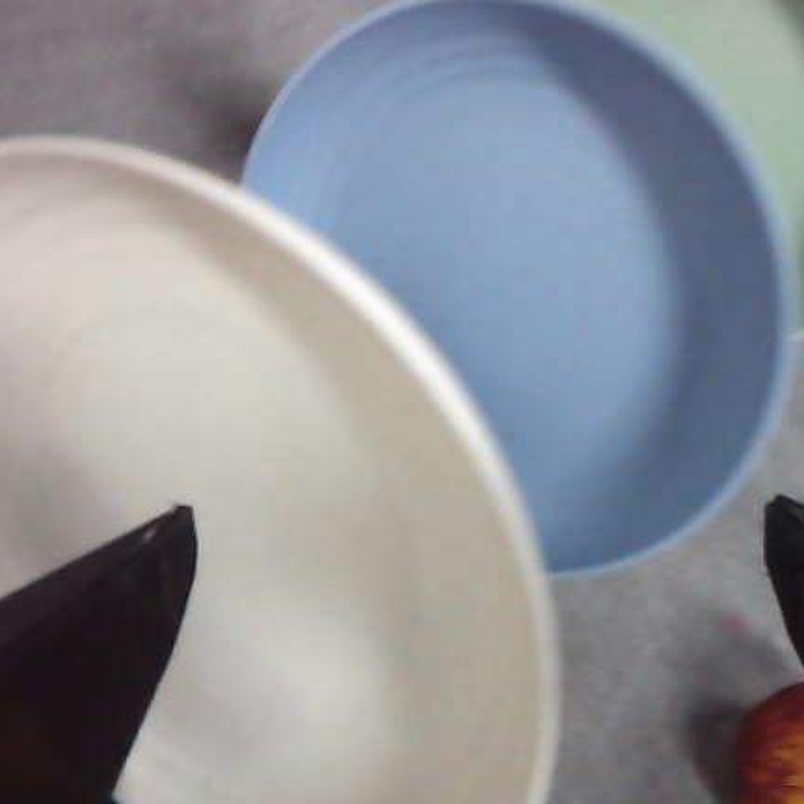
- the plate at (546, 190) from gripper fingertips: 7.0 inches
- the apple at (793, 762) from gripper fingertips: 9.4 inches
